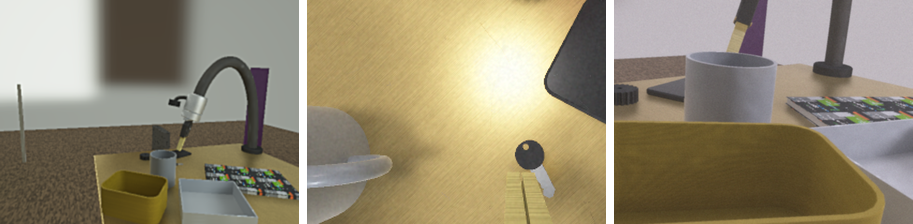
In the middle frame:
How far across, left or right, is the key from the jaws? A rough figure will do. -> right 13 mm
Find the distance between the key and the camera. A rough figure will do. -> about 205 mm
